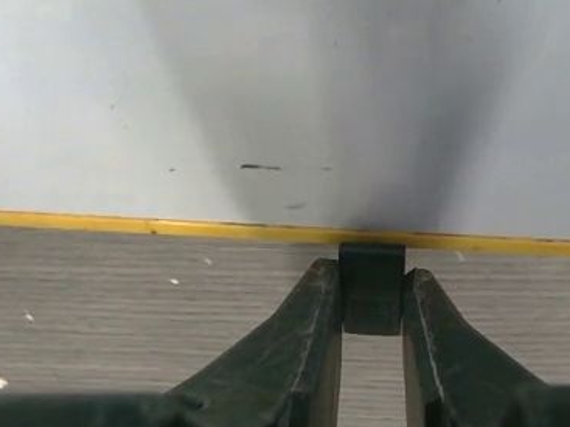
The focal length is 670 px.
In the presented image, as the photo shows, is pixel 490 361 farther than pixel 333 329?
No

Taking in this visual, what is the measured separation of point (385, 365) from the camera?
0.616ft

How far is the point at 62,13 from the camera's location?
4.78 inches

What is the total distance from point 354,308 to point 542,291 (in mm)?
57

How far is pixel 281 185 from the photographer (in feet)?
0.503

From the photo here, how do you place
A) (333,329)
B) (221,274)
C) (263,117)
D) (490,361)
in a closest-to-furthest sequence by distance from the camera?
(490,361) → (333,329) → (263,117) → (221,274)

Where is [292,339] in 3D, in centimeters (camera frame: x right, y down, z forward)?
(0.2, 1.9, 10.3)

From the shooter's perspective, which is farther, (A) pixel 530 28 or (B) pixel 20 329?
(B) pixel 20 329

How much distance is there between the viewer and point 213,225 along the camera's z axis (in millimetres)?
166

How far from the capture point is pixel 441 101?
126 mm

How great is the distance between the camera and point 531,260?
17.1cm

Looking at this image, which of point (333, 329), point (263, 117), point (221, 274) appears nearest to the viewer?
point (333, 329)

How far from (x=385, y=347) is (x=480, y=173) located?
0.066 meters

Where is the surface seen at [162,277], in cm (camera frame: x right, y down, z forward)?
(-3.3, 1.8, 19.3)

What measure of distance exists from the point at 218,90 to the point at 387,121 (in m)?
0.033

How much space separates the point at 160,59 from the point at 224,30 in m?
0.015

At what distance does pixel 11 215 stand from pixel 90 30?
0.073m

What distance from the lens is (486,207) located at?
5.85 inches

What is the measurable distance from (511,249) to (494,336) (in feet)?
0.111

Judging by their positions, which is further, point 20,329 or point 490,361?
point 20,329

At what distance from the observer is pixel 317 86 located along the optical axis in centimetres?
12.7

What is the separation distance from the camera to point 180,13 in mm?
117

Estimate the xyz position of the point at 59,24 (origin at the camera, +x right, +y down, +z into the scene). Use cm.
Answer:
(-3.9, -3.3, 12.4)
